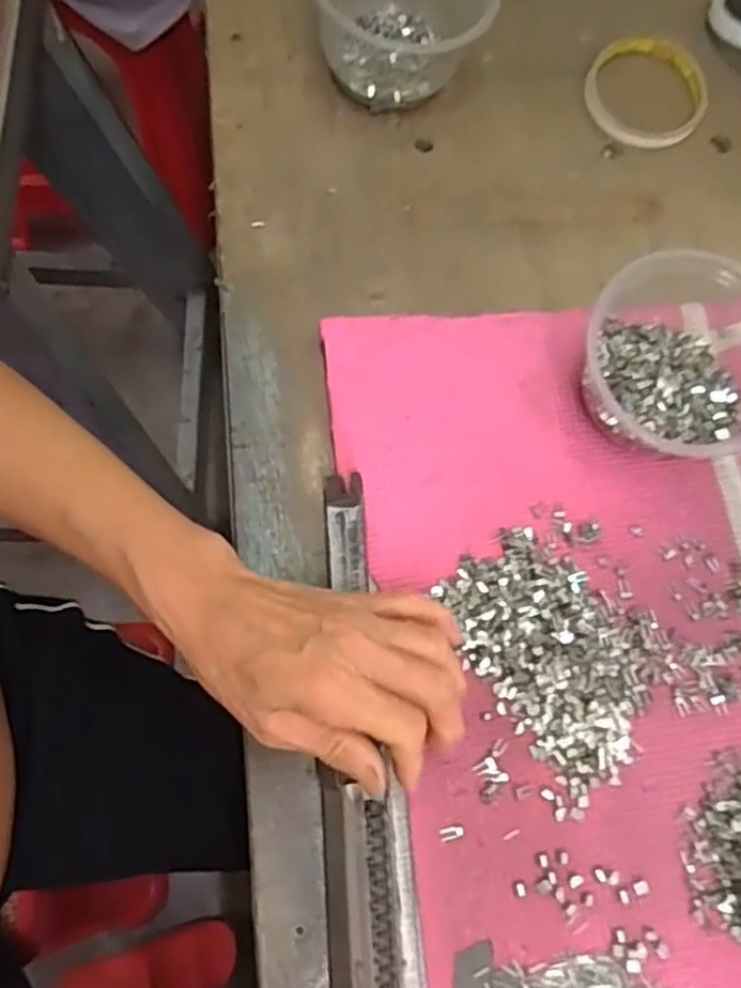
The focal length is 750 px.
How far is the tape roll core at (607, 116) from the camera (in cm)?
51.2
